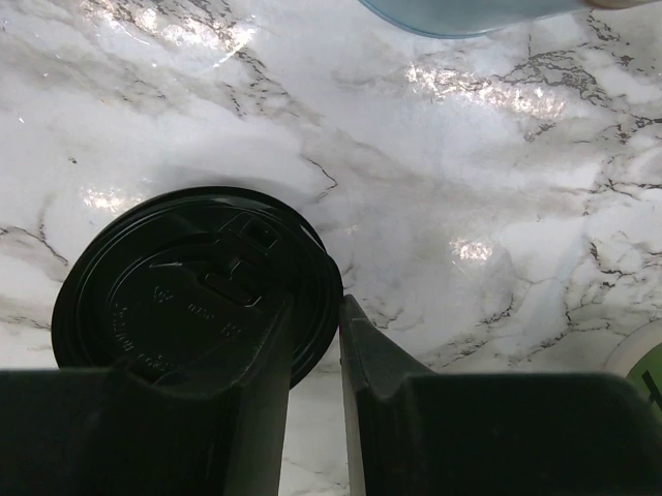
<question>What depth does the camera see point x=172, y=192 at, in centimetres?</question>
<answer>around 14.5cm</answer>
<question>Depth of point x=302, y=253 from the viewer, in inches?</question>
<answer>around 5.9in</answer>
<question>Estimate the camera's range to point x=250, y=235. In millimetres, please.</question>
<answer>around 147mm</answer>
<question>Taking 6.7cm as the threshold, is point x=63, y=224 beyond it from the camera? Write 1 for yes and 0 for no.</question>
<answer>1</answer>
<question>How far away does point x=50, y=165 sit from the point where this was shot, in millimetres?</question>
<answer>around 140mm</answer>
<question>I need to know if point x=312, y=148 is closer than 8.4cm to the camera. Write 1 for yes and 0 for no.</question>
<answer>0</answer>
